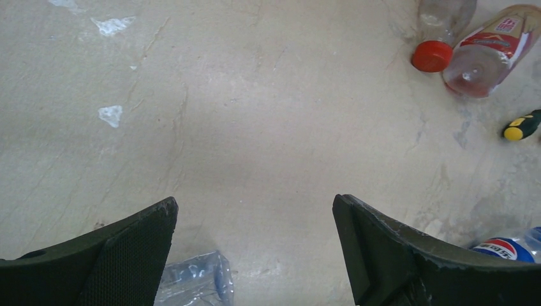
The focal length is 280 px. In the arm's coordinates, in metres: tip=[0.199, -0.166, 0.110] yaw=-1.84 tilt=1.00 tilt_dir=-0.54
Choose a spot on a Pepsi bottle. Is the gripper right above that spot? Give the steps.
Pepsi bottle: pixel (511, 247)
Spot straight below the gripper: (219, 193)
Gap right in the picture ≈ 0.351 m
Gap up in the picture ≈ -0.066 m
Picture right, in the arm's axes = (cos(yaw), sin(yaw)) = (cos(-1.84), sin(-1.84)) = (-0.266, -0.964)
Picture up, in the arm's axes = (-sin(yaw), cos(yaw)) = (0.964, -0.266)
Move = gap right × picture right + gap up × picture up = 0.351 × (-0.266, -0.964) + (-0.066) × (0.964, -0.266) = (-0.157, -0.321) m
Target = tip + move = (0.199, -0.166) + (-0.157, -0.321) = (0.042, -0.487) m
Length of the move = √((-0.157)² + (-0.321)²) = 0.357 m
Lined up (within 0.02 m)? 0.357 ≥ 0.02, so no
